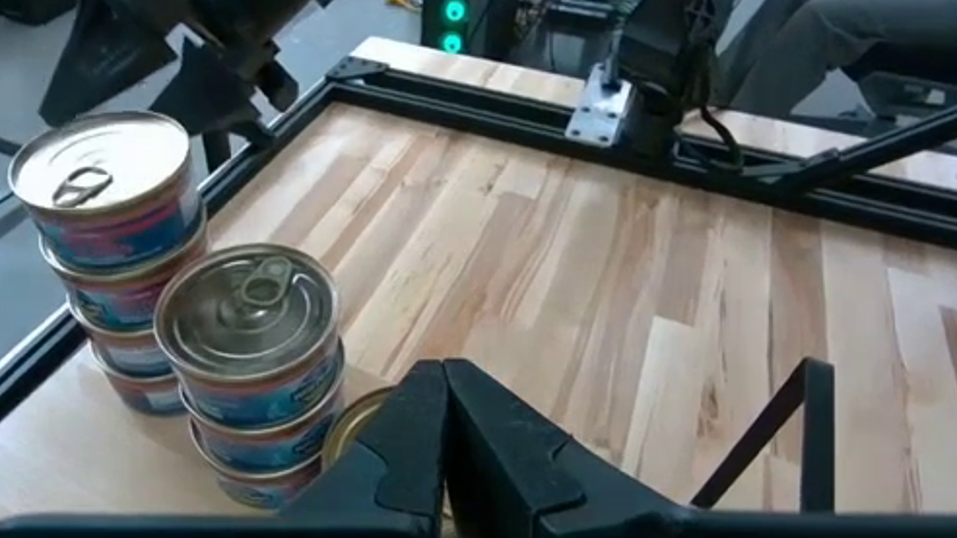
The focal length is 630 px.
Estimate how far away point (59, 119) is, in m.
0.29
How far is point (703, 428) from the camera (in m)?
0.45
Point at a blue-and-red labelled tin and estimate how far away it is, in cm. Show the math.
Location: (263, 449)
Endpoints: (200, 435), (332, 422)
Apparent size = √((332 − 200)² + (435 − 422)²) = 133 px
Physical size ≈ 6.6 cm
Depth = focal length × physical size / apparent size = 630 × 6.6 / 133 = 31.3 cm
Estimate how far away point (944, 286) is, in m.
0.56
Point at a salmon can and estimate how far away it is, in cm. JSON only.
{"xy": [111, 296], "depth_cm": 31.6}
